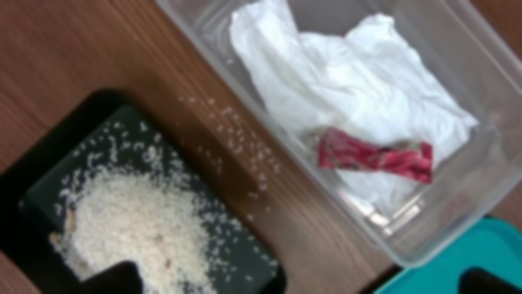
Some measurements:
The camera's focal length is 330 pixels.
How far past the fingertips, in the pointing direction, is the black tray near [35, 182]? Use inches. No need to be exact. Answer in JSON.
{"value_in": 9}

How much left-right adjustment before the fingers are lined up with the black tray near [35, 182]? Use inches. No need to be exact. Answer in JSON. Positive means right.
{"right_in": -11}

